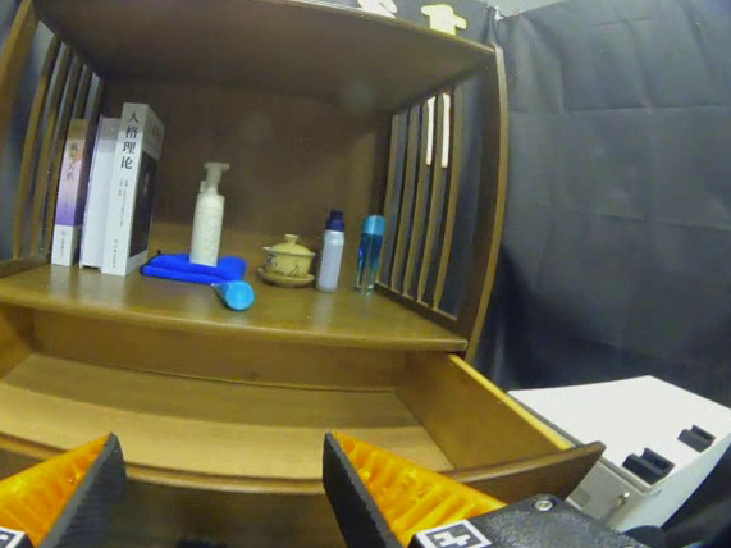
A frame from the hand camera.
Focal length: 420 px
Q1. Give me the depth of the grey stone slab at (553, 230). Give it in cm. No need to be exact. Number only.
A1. Not in view.

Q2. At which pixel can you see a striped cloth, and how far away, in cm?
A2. No striped cloth in this image.

